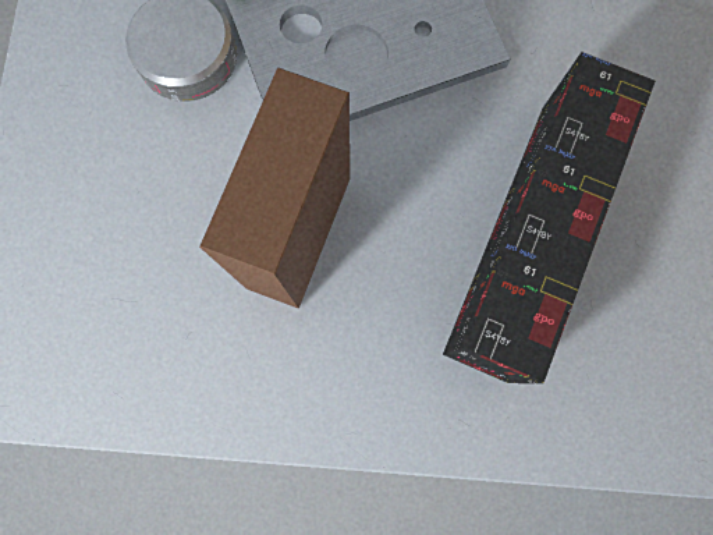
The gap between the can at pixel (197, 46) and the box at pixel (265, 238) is 3.6 inches.
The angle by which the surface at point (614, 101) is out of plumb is 90°.
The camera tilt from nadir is 11°.
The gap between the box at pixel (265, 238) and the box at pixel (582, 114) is 4.6 inches.
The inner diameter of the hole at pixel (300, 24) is 1.4 inches.
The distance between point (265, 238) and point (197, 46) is 9.2 inches.
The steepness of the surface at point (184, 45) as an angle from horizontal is 0°.
